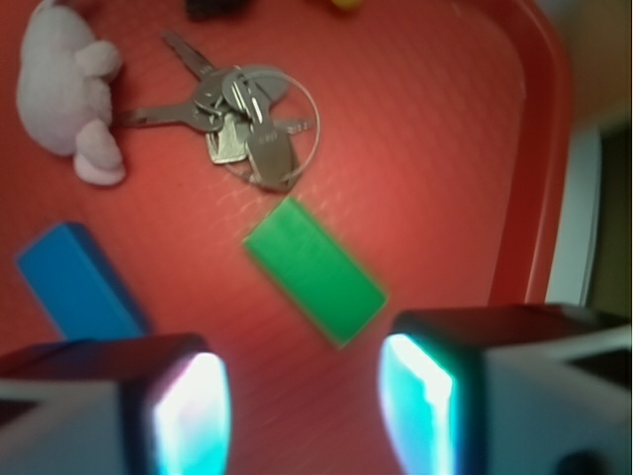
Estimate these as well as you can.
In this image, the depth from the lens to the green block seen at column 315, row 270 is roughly 14.0 cm.
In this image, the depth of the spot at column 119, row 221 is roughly 14.3 cm.
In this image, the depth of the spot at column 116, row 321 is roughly 13.0 cm.
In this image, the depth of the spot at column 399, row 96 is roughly 15.8 cm.
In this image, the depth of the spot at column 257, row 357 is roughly 14.3 cm.
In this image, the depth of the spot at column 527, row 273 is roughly 14.3 cm.
